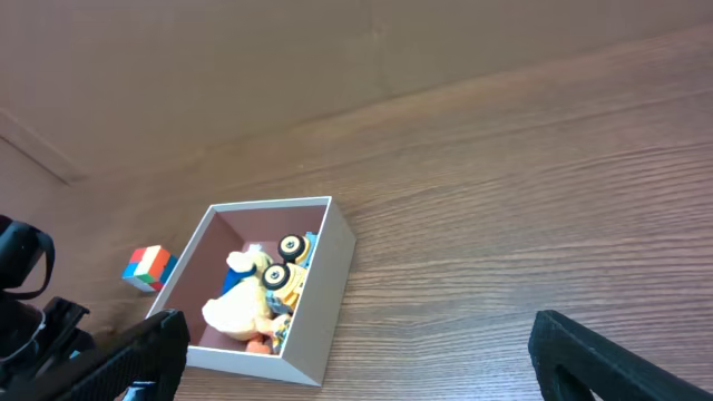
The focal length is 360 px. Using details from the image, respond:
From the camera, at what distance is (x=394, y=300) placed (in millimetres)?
417

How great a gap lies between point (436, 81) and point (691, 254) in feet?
1.476

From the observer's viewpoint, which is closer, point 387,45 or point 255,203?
point 255,203

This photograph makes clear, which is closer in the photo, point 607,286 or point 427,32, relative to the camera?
point 607,286

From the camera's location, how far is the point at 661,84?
494mm

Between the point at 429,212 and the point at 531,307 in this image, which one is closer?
the point at 531,307

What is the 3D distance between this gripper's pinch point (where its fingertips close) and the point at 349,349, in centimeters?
33.0

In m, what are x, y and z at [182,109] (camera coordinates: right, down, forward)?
(-0.356, -0.186, 0.748)

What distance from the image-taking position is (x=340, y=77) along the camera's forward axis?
66.8 cm

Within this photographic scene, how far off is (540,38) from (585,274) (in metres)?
0.412

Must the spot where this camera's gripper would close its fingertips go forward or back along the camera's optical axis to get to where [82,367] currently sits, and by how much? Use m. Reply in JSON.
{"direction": "back", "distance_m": 0.031}

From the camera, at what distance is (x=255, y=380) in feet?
1.344

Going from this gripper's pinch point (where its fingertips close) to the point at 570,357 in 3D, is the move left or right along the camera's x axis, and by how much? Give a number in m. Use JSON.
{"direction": "right", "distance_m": 0.046}

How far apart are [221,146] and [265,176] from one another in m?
0.202

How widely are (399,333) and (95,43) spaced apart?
2.371 feet

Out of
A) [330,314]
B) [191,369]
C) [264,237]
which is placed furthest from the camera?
[264,237]

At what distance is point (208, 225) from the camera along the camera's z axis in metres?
0.494

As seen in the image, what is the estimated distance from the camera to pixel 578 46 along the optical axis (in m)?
0.591

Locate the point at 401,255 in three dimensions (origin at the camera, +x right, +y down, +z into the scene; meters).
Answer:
(0.061, 0.071, 0.455)

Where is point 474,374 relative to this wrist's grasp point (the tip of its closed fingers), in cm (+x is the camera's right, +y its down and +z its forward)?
(11.4, 13.1, 24.5)

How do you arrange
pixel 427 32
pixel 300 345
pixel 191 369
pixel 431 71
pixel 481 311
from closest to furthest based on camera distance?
pixel 300 345 → pixel 481 311 → pixel 191 369 → pixel 427 32 → pixel 431 71

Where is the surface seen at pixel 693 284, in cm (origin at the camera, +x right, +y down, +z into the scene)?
(31.1, 7.8, 32.8)

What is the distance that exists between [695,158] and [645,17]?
282 mm

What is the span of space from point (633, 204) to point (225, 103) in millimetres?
688

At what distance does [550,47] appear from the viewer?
596 millimetres

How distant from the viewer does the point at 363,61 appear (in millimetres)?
643

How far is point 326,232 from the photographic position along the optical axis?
41.2 centimetres
